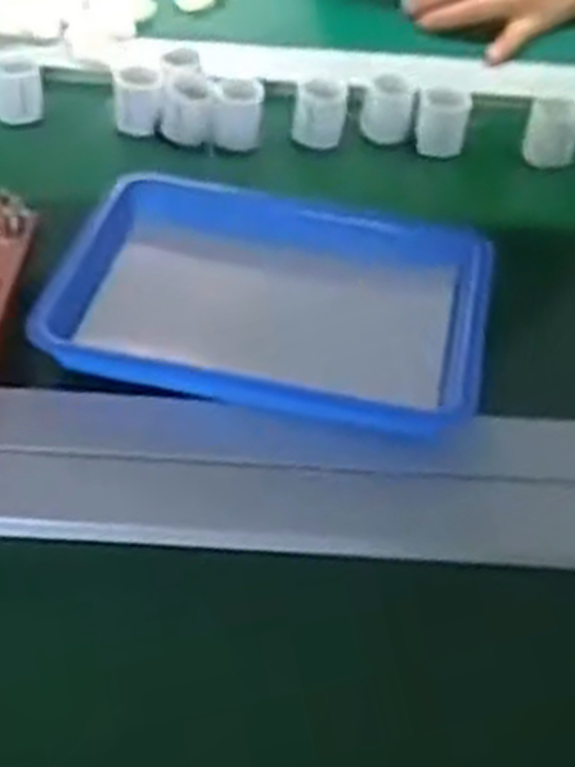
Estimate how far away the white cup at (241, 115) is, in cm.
76.1
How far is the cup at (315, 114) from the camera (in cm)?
76.5
